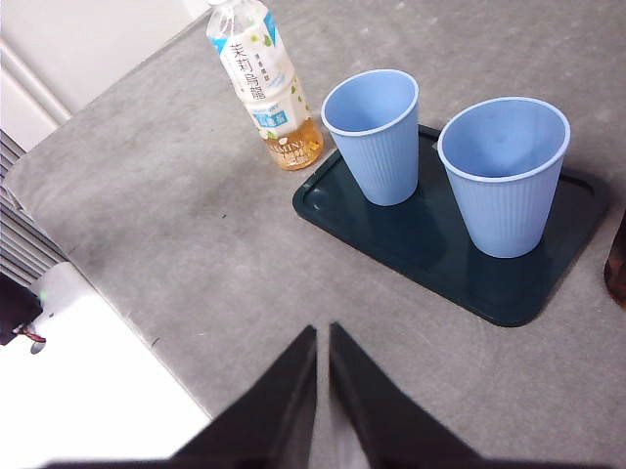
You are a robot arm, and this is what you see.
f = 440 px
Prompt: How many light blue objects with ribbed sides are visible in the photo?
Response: Two

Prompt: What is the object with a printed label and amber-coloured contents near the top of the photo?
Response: A bottle

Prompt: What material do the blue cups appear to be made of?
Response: Plastic

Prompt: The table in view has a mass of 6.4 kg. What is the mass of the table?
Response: The mass of the table is 6.4 kg.

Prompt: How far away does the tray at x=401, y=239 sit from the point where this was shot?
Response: 40.6 cm

